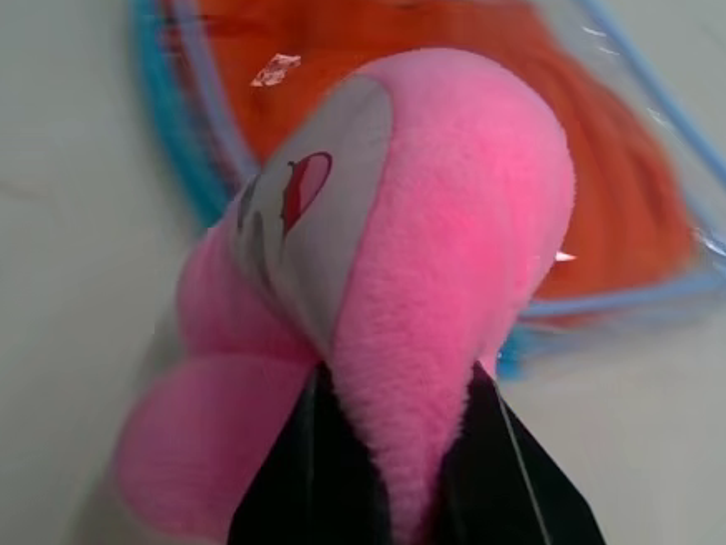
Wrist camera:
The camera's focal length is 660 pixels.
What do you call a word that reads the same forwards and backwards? It's called a palindrome.
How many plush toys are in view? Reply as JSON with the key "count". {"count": 1}
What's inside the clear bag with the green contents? The contents are orange, not green.
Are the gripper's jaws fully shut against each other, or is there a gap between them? They're partly open, with pink fabric in the gap between them.
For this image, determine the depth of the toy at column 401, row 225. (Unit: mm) That's 70 mm.
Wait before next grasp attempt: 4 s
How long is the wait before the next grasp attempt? The wait is 4 seconds.
